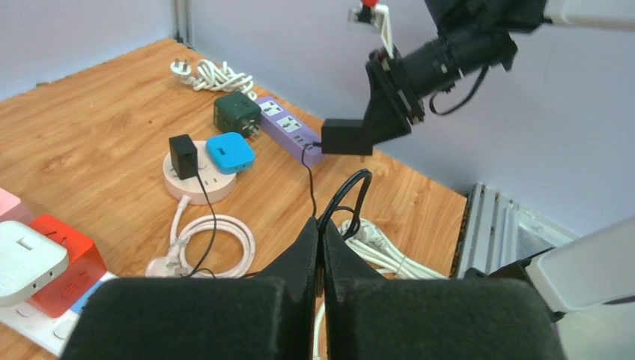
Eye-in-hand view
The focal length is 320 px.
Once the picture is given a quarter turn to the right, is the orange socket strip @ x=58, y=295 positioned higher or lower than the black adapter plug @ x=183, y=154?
higher
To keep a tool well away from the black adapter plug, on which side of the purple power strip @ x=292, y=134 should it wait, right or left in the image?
right
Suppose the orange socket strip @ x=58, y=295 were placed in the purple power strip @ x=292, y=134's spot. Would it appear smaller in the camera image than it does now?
yes
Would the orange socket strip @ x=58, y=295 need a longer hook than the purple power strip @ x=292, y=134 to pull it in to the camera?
no
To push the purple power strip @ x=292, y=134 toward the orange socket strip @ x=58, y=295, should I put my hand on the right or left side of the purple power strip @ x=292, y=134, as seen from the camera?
right
